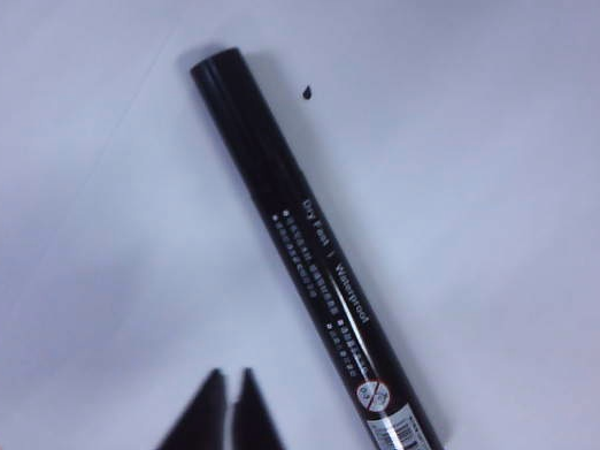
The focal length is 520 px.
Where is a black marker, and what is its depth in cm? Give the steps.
Location: (366, 363)
Endpoints: (290, 271), (339, 246)
Size in the image = √((339 - 290)² + (271 - 246)²) = 55 px
Real size ≈ 1.5 cm
Distance = focal length × real size / size in the image = 520 × 1.5 / 55 = 14.2 cm
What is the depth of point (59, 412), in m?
0.16
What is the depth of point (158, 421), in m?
0.16
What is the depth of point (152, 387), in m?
0.16
